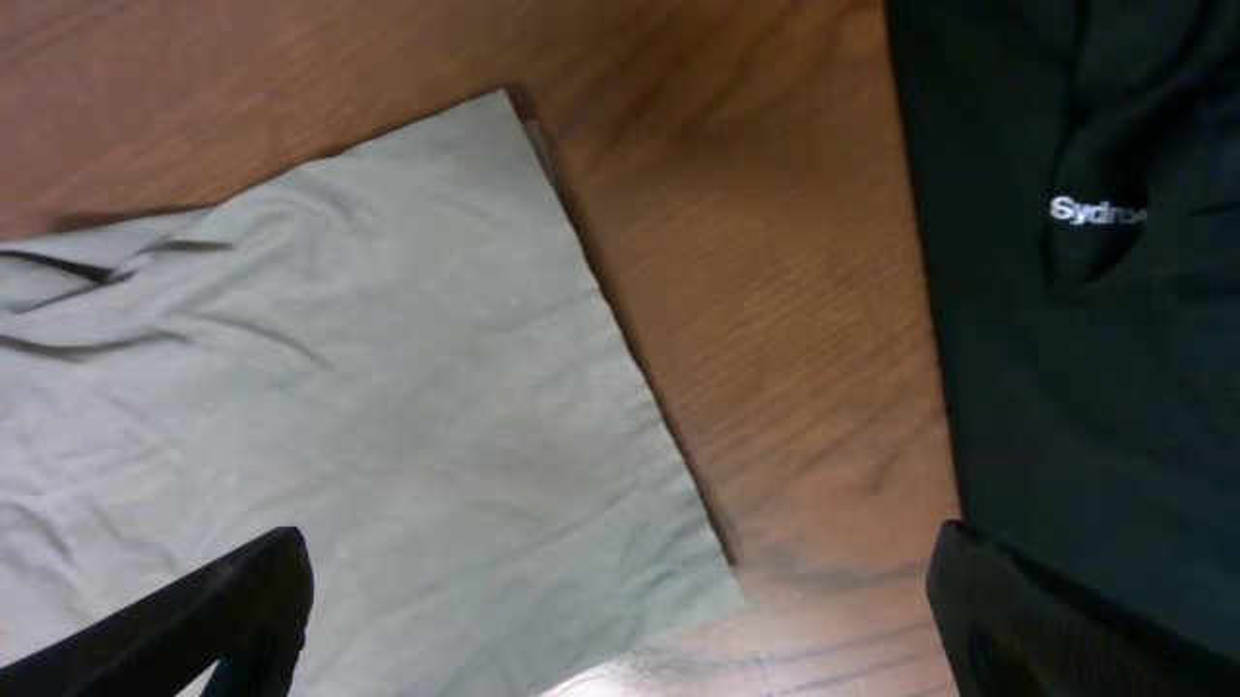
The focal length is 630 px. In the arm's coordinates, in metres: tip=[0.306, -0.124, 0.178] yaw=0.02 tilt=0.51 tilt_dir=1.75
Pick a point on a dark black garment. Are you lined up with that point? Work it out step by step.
Dark black garment: at (1070, 95)
Where the gripper would land: (653, 453)
Error right in the image ~ 0.172 m
Error up in the image ~ 0.151 m
Image right, in the arm's axes = (cos(yaw), sin(yaw)) = (cos(0.02), sin(0.02)) = (1.000, 0.020)
Image up, in the arm's axes = (-sin(yaw), cos(yaw)) = (-0.020, 1.000)
Move = error right * image right + error up * image up = 0.172 * (1.000, 0.020) + 0.151 * (-0.020, 1.000) = (0.169, 0.154) m
Goal = tip + move = (0.306, -0.124) + (0.169, 0.154) = (0.475, 0.030) m
Length of the move = sqrt(0.169**2 + 0.154**2) = 0.229 m
Lined up (within 0.02 m)? 0.229 >= 0.02, so no
